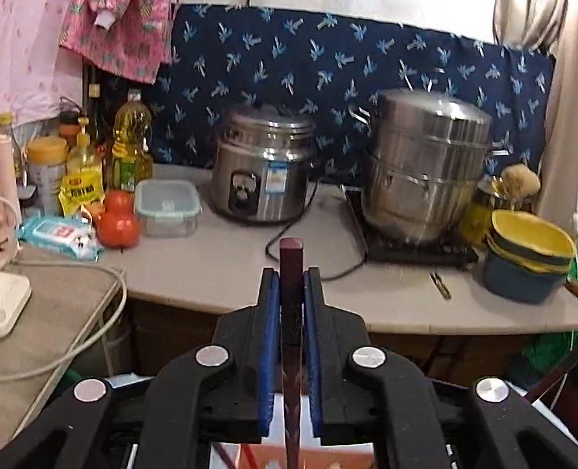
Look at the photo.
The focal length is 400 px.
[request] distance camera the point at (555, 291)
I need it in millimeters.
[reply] About 839 mm
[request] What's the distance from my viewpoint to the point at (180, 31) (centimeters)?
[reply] About 101.6 cm
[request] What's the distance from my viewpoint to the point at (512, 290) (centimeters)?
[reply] About 78.7 cm
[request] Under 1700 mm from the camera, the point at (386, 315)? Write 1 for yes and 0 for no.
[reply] 1
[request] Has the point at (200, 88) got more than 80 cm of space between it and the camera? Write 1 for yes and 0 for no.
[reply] 1
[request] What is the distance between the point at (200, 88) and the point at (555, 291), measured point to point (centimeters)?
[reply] About 113.7 cm
